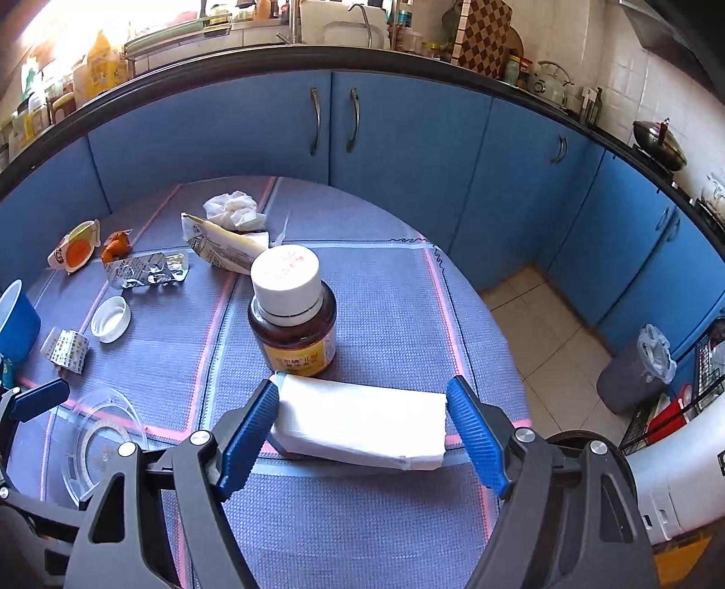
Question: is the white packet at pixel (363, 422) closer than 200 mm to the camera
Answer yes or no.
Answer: yes

